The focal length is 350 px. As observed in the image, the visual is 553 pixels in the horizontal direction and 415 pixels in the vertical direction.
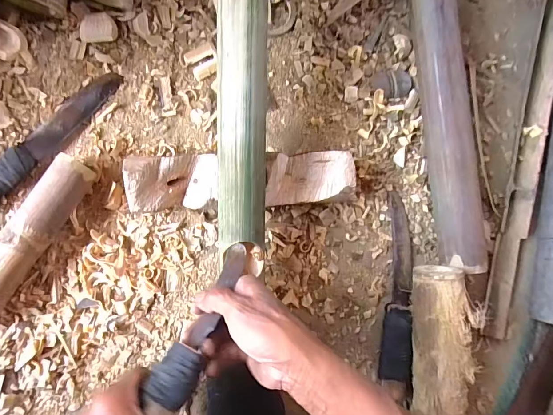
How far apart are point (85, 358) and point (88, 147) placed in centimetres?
28.2

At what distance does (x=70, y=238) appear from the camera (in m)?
0.44

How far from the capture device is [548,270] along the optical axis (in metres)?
0.55

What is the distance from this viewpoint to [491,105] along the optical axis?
59.0cm

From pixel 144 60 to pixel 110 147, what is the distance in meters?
0.13

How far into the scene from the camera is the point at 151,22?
1.557ft

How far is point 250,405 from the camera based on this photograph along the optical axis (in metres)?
0.40

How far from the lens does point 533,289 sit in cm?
56.2

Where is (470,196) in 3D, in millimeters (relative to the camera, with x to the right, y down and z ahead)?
(261, -15, 506)

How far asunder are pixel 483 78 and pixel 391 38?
16.1 cm

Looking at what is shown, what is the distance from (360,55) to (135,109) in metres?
0.34

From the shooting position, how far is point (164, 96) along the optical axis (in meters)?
0.48

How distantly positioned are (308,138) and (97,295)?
36.6cm

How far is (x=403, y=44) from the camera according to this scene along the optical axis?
1.820 feet

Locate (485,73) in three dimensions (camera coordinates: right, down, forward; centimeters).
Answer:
(33.0, -21.3, 59.4)

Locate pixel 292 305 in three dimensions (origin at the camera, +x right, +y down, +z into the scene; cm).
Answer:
(2.1, 14.1, 50.7)

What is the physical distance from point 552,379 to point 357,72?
55.8 centimetres

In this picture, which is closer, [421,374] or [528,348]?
[421,374]

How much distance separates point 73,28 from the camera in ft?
1.48

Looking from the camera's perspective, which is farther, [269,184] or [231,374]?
[269,184]

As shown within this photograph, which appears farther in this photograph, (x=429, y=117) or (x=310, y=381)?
(x=429, y=117)

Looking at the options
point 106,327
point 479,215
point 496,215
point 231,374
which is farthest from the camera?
point 496,215

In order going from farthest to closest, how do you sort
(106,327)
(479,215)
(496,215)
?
(496,215) → (479,215) → (106,327)
